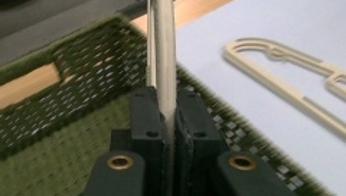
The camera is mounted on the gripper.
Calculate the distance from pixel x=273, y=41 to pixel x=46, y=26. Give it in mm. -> About 1346mm, straight-line.
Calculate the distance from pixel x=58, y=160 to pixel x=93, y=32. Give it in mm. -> About 152mm, straight-line.
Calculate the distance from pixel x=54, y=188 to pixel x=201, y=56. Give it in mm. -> About 280mm, straight-line.
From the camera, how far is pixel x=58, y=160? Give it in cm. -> It's 34.8cm away.
